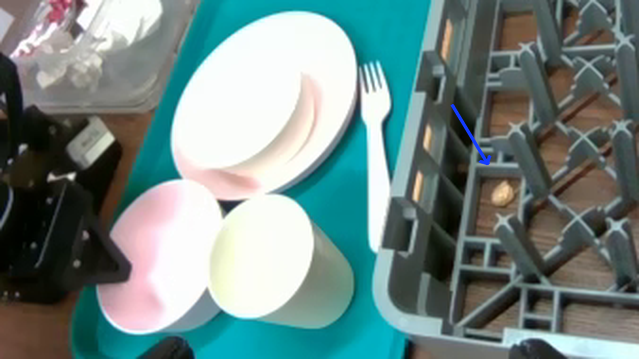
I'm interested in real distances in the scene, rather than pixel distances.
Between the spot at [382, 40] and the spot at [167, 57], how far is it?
24.3 centimetres.
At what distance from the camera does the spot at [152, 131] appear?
59.4 centimetres.
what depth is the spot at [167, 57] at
63.7 centimetres.
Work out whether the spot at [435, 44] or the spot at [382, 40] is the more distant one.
The spot at [382, 40].
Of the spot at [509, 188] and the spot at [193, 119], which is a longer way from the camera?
The spot at [193, 119].
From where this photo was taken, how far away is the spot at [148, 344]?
50.0 centimetres.
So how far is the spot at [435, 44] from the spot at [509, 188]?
11.1 centimetres.
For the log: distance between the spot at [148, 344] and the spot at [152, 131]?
20.2 centimetres.
